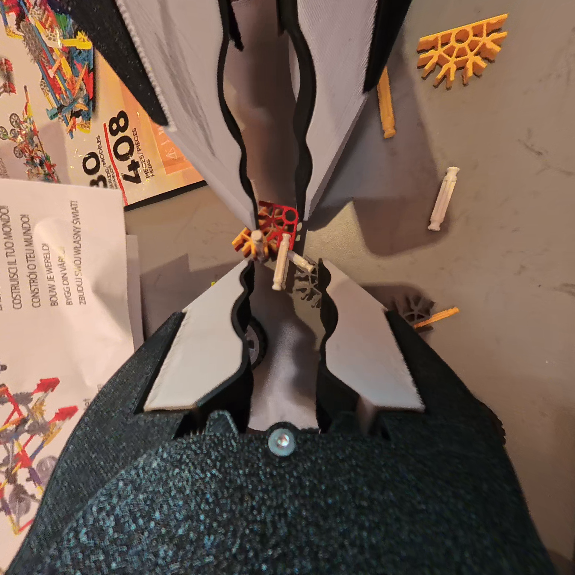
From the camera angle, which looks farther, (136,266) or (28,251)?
(136,266)

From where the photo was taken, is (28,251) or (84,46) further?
(84,46)

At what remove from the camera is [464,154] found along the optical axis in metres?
0.131

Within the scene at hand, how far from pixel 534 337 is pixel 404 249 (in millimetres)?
84

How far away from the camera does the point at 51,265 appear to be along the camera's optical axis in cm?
6.3

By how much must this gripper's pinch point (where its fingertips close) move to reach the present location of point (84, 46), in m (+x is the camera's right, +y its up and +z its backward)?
(-0.143, 0.155, -0.018)

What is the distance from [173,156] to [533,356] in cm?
25.3

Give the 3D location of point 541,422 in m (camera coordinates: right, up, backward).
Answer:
(0.144, -0.076, -0.137)

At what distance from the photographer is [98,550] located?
1.50 inches

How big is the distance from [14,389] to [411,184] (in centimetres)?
18.2

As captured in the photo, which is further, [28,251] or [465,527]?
[28,251]

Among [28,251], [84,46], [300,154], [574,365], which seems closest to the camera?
[28,251]

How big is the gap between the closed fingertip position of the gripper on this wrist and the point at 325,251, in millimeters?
26

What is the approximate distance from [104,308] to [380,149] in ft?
0.506

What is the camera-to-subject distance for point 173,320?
8.9cm

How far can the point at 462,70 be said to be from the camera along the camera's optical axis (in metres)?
0.126

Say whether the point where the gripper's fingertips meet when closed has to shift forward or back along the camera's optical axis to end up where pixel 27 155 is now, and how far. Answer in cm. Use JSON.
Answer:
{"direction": "forward", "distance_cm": 5.0}

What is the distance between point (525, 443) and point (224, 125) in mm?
225

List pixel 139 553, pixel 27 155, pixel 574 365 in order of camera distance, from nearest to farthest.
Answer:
pixel 139 553 < pixel 574 365 < pixel 27 155

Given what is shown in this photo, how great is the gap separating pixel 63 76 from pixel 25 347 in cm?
23.5

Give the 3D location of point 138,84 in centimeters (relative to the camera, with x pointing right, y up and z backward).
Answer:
(-4.4, 6.0, -7.1)

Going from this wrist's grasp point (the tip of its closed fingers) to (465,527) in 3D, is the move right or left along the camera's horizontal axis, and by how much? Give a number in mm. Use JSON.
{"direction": "right", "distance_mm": 29}

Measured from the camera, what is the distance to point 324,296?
105 millimetres

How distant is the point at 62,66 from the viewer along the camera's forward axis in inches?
7.12

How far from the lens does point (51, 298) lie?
0.063m

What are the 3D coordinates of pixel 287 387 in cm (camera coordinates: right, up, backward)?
(0.0, -7.3, -17.5)

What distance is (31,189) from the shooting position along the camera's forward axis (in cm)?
6.3
